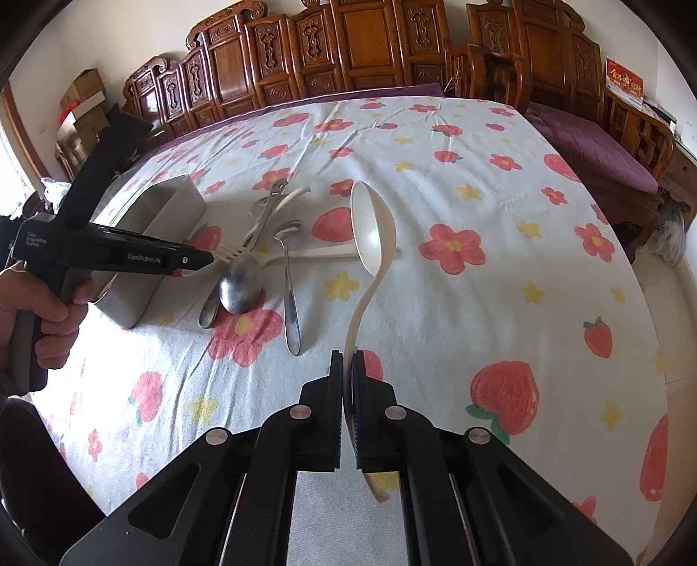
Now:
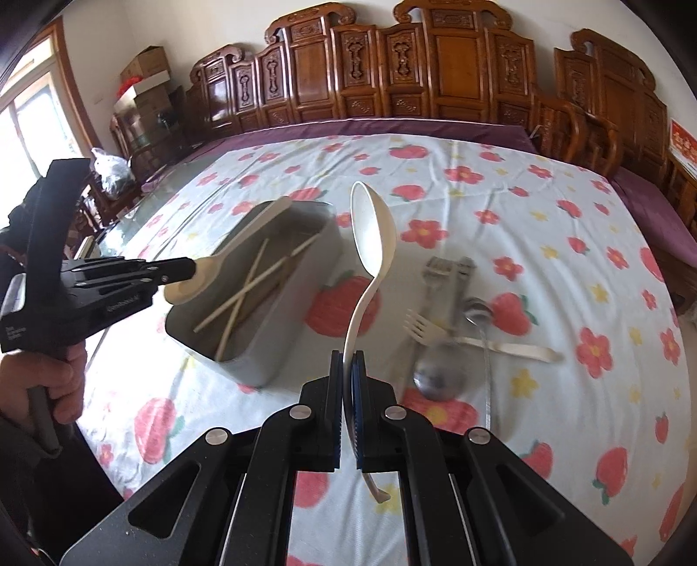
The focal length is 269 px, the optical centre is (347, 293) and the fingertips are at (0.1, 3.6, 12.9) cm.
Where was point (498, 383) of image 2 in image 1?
[307, 288]
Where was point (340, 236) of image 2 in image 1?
[203, 200]
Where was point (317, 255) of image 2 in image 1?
[172, 216]
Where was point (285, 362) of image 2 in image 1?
[151, 299]
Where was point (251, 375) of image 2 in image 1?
[122, 315]
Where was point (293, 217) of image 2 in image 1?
[160, 193]
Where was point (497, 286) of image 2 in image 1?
[328, 204]
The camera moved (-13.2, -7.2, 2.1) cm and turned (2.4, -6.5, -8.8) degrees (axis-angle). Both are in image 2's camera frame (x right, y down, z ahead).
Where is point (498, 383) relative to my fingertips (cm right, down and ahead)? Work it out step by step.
Match in image 1: (307, 288)
Lens distortion: too large to triangulate
Depth by eye ≈ 18.9 cm
Right of the camera ≈ 12.6 cm
Down from the camera ≈ 7.4 cm
Offset = (right, down, depth) - fingertips = (12.6, 7.4, 18.9) - (0.1, 3.6, 12.9) = (12.5, 3.8, 6.0) cm
If I closed now, would that point be between the fingertips? no
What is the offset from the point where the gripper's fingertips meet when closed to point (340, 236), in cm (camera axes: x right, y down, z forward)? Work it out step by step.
Match in image 1: (203, 200)
Lens distortion: too large to triangulate
Depth by eye ≈ 30.3 cm
Right of the camera ≈ -0.7 cm
Down from the camera ≈ -6.6 cm
Offset = (right, down, depth) - fingertips = (-0.7, -6.6, 30.3) - (0.1, 3.6, 12.9) = (-0.8, -10.2, 17.4) cm
If I closed now, would that point be between the fingertips? no
